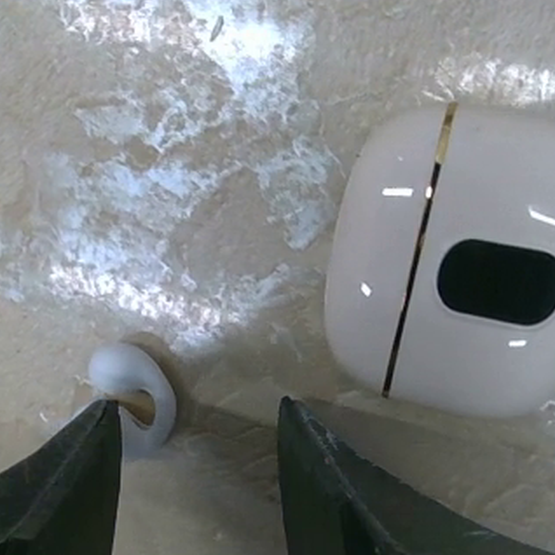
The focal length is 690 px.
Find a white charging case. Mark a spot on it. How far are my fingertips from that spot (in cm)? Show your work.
Where the fingertips would meet: at (197, 416), depth ≈ 14.9 cm
White charging case: at (475, 236), depth ≈ 10.9 cm
Ahead = object depth − fingertip depth = 10.9 − 14.9 = -4.0 cm
Right of the fingertips ≈ 4.4 cm
Down from the fingertips ≈ -3.3 cm
Distance = √(ahead² + right² + down²) = √((-4.0)² + 4.4² + (-3.3)²) = 6.8 cm
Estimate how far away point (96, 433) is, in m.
0.119
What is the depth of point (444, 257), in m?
0.111
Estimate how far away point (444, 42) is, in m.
0.125
